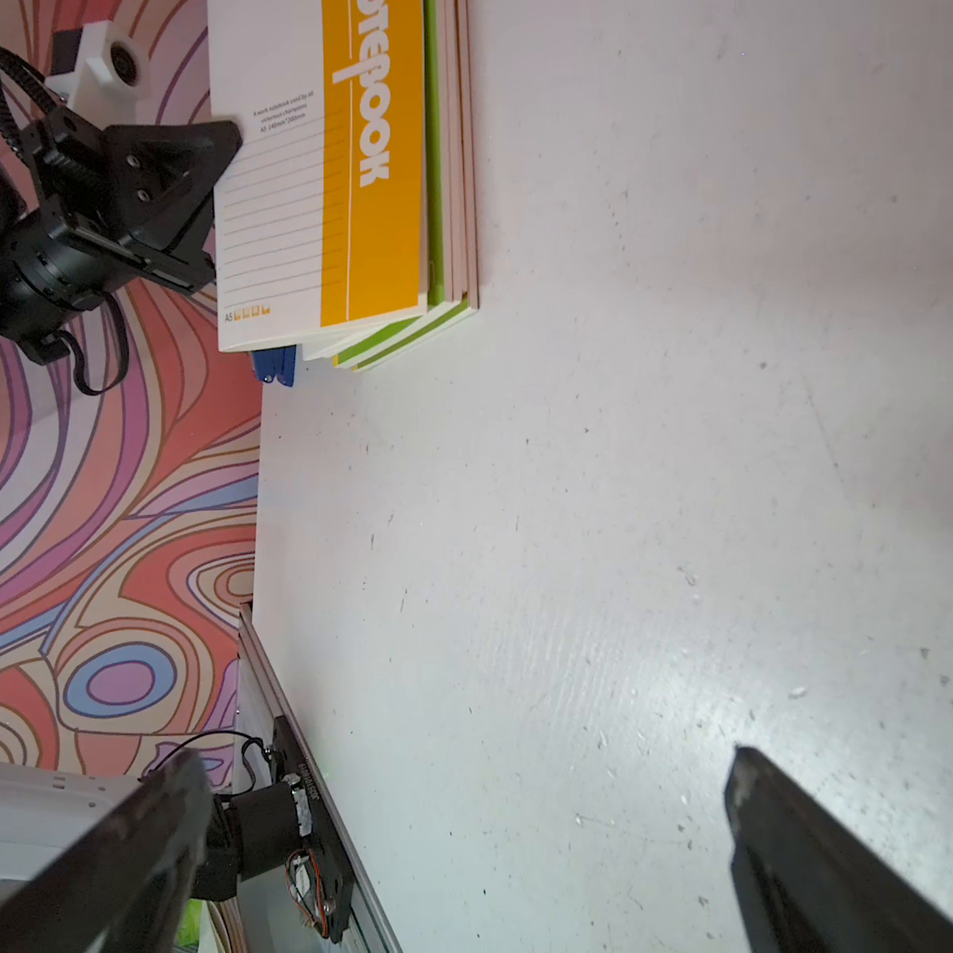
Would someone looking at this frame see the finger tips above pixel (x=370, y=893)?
yes

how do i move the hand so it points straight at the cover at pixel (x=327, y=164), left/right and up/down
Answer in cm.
left: 8.3 centimetres, then up: 10.0 centimetres

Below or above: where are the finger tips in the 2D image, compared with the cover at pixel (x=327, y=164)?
below

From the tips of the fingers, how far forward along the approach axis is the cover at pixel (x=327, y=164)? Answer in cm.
27.4 centimetres

